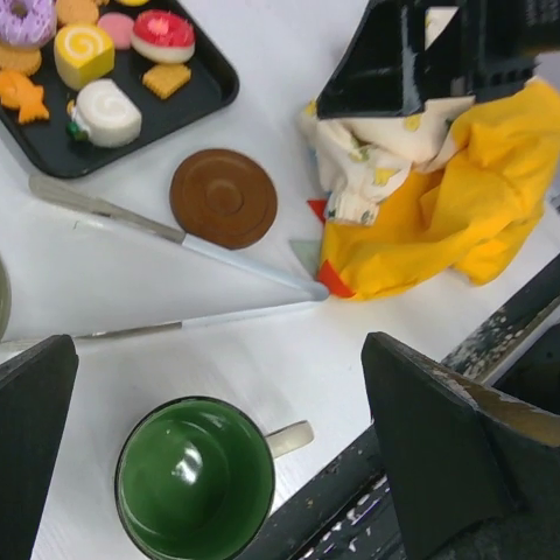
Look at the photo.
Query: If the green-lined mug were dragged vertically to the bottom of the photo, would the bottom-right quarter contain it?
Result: no
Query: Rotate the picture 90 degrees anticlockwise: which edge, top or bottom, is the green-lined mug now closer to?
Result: bottom
